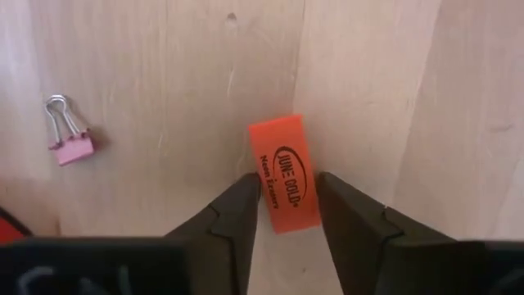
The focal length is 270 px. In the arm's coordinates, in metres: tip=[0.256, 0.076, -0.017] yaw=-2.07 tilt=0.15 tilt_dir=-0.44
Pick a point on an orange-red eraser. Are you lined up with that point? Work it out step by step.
Orange-red eraser: pixel (282, 168)
Spot straight below the gripper: (287, 191)
Error right in the image ≈ -0.003 m
Error up in the image ≈ 0.013 m
Image right, in the arm's axes = (cos(yaw), sin(yaw)) = (cos(-2.07), sin(-2.07)) = (-0.479, -0.878)
Image up, in the arm's axes = (-sin(yaw), cos(yaw)) = (0.878, -0.479)
Move = error right × image right + error up × image up = -0.003 × (-0.479, -0.878) + 0.013 × (0.878, -0.479) = (0.013, -0.004) m
New position = tip + move = (0.256, 0.076) + (0.013, -0.004) = (0.269, 0.072) m
Distance to move = √(0.013² + (-0.004)²) = 0.014 m
Lined up (within 0.02 m)? 0.014 < 0.02, so yes
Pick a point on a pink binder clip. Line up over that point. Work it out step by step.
Pink binder clip: pixel (67, 141)
Spot straight below the gripper: (287, 191)
Error right in the image ≈ -0.083 m
Error up in the image ≈ 0.022 m
Image right, in the arm's axes = (cos(yaw), sin(yaw)) = (cos(-2.07), sin(-2.07)) = (-0.479, -0.878)
Image up, in the arm's axes = (-sin(yaw), cos(yaw)) = (0.878, -0.479)
Move = error right × image right + error up × image up = -0.083 × (-0.479, -0.878) + 0.022 × (0.878, -0.479) = (0.059, 0.062) m
New position = tip + move = (0.256, 0.076) + (0.059, 0.062) = (0.315, 0.138) m
Distance to move = √(0.059² + 0.062²) = 0.086 m
Lined up to begin with (within 0.02 m)? 0.086 ≥ 0.02, so no
